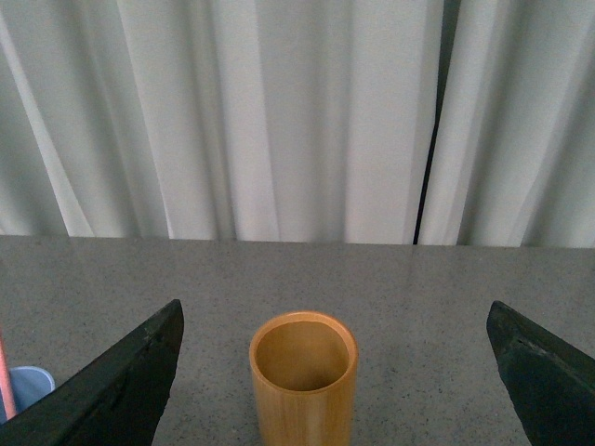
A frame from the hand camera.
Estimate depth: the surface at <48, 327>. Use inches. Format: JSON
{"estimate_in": 19.0}
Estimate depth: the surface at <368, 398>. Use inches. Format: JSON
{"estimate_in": 15.1}
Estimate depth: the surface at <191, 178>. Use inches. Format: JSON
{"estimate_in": 24.0}
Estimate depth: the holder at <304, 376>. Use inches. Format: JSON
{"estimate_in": 13.4}
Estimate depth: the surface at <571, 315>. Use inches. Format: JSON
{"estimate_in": 19.2}
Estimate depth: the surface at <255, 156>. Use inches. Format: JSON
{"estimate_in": 22.4}
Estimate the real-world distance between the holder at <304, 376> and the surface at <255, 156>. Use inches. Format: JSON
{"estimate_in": 13.5}
